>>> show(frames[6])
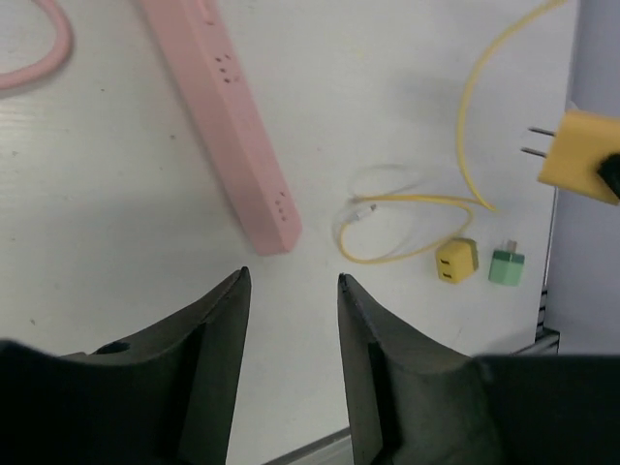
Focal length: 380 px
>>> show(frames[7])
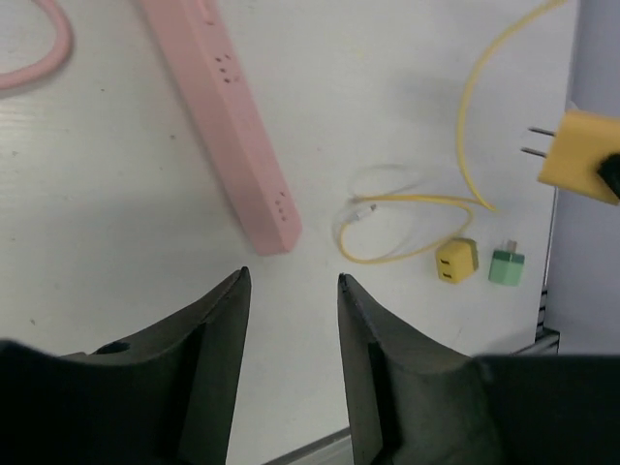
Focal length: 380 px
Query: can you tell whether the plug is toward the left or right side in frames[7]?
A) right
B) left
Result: A)
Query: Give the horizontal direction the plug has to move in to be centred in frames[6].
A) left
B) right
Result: A)
